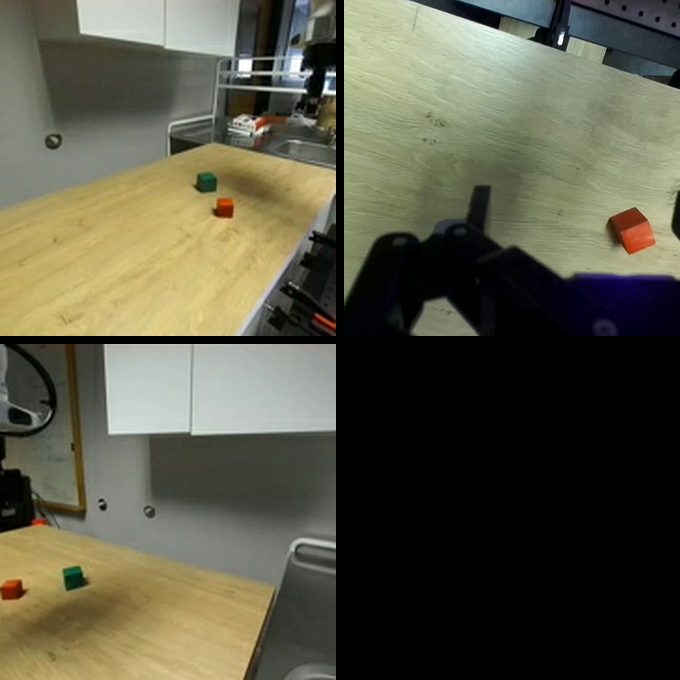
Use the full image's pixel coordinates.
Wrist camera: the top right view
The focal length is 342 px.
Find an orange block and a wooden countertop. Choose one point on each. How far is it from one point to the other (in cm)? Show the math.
Orange block: pixel (632, 230), depth ≈ 45.9 cm
Wooden countertop: pixel (360, 132), depth ≈ 40.8 cm
Gap in the image plane ≈ 36.5 cm
Depth gap = 45.9 − 40.8 = 5.1 cm
Straight-line distance = √(gap in the image plane² + depth gap²) = √(36.5² + 5.1²) = 36.9 cm
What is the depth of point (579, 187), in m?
0.462
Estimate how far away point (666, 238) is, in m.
0.505
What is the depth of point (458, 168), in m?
0.436
